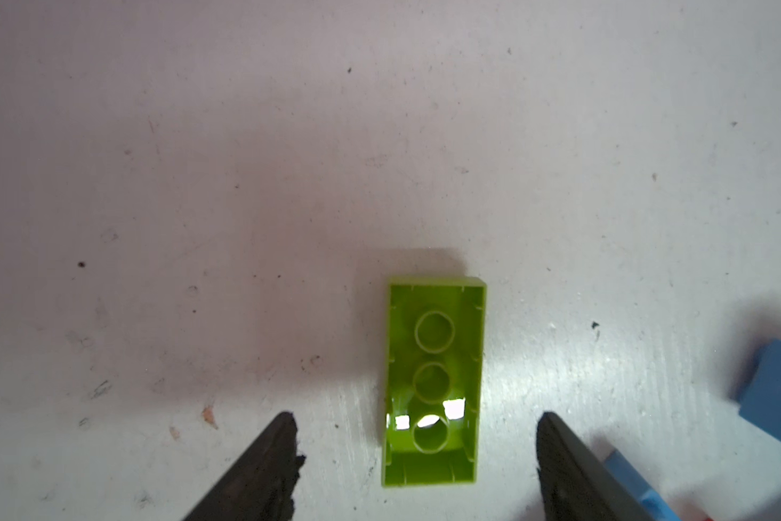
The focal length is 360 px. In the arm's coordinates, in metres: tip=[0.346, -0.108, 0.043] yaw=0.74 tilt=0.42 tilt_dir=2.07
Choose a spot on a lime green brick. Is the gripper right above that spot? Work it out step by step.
Lime green brick: at (431, 378)
Going straight down, the gripper lands at: (406, 394)
Gap right in the picture: about 0.008 m
Gap up in the picture: about 0.005 m
Picture right, in the arm's axes = (cos(yaw), sin(yaw)) = (cos(0.74), sin(0.74)) = (0.738, 0.674)
Picture up, in the arm's axes = (-sin(yaw), cos(yaw)) = (-0.674, 0.738)
Move = gap right * picture right + gap up * picture up = 0.008 * (0.738, 0.674) + 0.005 * (-0.674, 0.738) = (0.003, 0.009) m
Goal = tip + move = (0.346, -0.108) + (0.003, 0.009) = (0.349, -0.099) m
Distance to move = sqrt(0.003^2 + 0.009^2) = 0.009 m
Lined up (within 0.02 m)? 0.009 < 0.02, so yes
